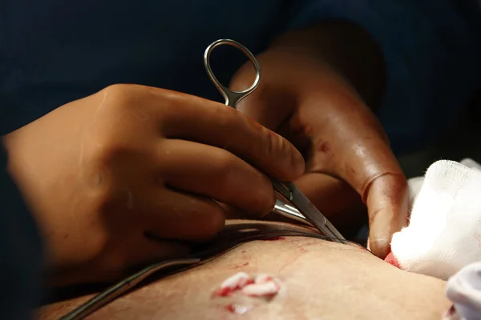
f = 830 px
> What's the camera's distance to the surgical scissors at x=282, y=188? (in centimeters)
About 38.9 cm from the camera.
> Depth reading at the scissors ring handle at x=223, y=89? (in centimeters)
Roughly 39.5 cm.
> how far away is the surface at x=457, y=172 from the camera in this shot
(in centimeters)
37.8 cm.
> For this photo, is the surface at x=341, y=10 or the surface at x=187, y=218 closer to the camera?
The surface at x=187, y=218, by the look of it.
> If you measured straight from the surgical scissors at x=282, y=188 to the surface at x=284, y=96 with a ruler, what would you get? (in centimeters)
Around 10.3 cm, point to point.
